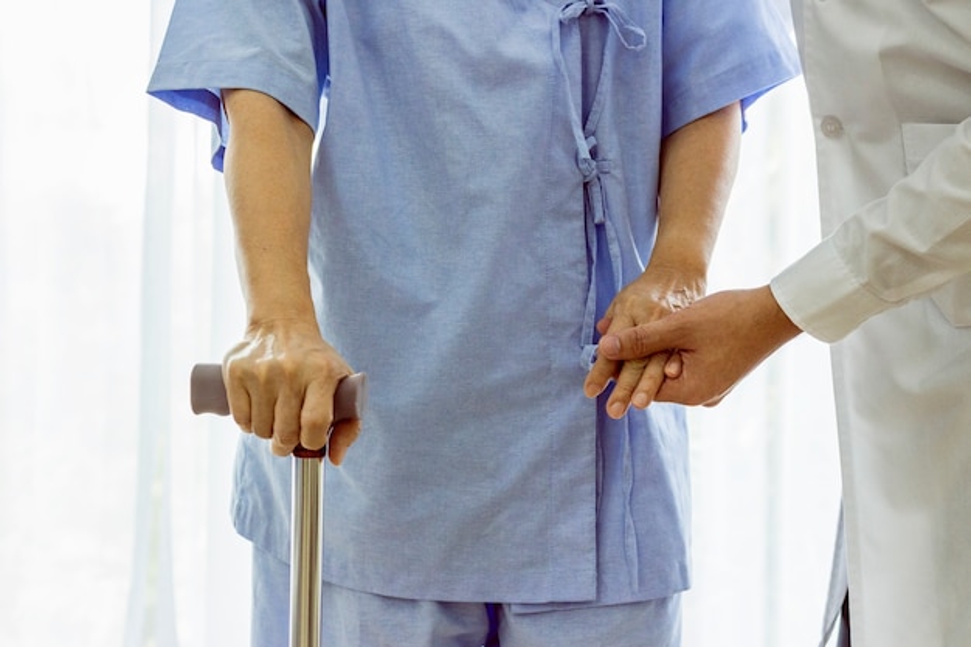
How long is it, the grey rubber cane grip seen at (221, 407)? approximately 0.12 m
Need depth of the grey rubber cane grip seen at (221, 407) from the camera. approximately 1.36 m
